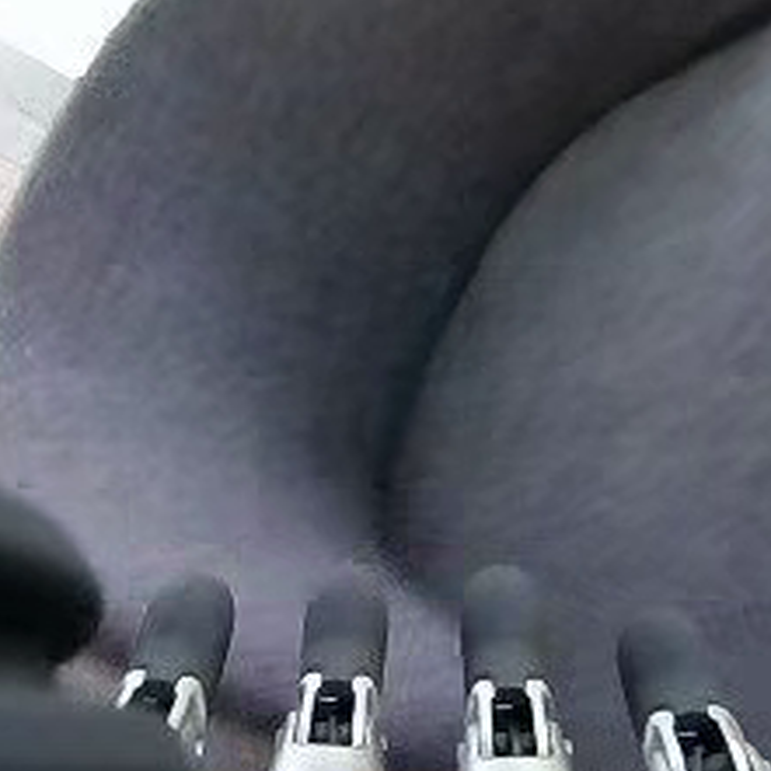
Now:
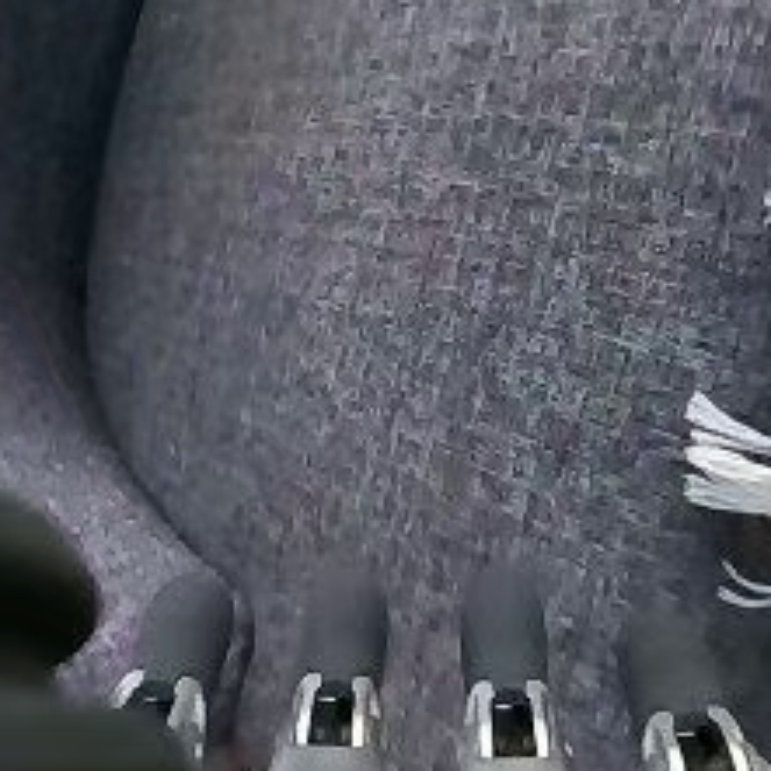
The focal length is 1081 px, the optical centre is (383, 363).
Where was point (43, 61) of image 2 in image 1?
[387, 318]
